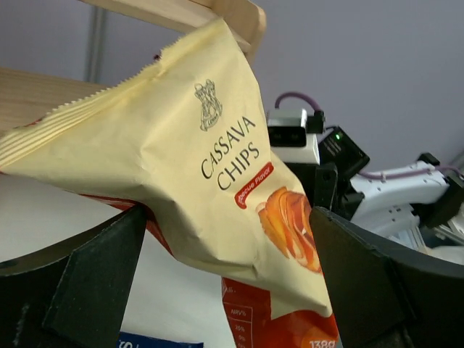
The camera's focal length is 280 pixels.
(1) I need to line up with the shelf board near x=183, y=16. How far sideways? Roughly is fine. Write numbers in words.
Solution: left eight centimetres
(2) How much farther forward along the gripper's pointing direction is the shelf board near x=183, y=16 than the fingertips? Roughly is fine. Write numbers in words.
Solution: thirty-nine centimetres
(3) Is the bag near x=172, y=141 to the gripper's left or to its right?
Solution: left
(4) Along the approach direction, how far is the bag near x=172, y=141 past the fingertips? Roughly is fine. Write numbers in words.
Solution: one centimetre
